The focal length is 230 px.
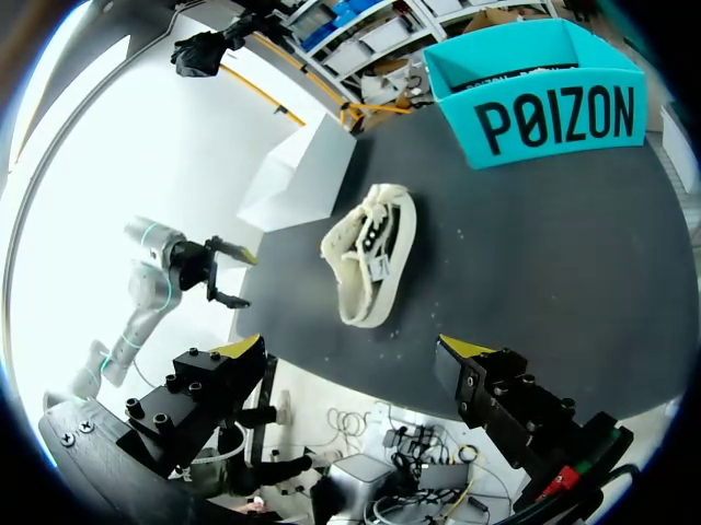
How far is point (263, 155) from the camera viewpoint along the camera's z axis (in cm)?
170.2

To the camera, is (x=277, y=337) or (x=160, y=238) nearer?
(x=160, y=238)

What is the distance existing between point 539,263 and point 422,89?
1.69 meters

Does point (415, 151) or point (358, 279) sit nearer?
point (358, 279)

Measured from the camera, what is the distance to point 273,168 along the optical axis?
2.713ft

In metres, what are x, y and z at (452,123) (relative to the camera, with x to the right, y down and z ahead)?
(0.147, -0.199, 0.271)

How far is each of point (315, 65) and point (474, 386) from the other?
8.570ft

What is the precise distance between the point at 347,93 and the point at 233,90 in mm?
1203

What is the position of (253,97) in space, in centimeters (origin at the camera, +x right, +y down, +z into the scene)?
(-88.4, -145.8, 157.4)

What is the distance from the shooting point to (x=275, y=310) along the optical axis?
59.4cm

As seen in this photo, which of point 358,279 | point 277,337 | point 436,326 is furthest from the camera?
point 277,337

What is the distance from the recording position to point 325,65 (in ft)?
5.67

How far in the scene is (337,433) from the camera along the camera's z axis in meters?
1.09

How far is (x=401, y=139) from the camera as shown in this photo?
51.9 cm

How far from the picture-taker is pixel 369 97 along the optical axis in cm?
211.9

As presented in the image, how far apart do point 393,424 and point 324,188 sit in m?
0.99

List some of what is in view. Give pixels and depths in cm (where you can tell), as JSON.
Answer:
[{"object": "shoe", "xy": [372, 256], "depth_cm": 33.6}, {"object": "teal shoebox", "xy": [548, 100]}]

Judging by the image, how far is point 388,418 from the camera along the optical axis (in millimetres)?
861
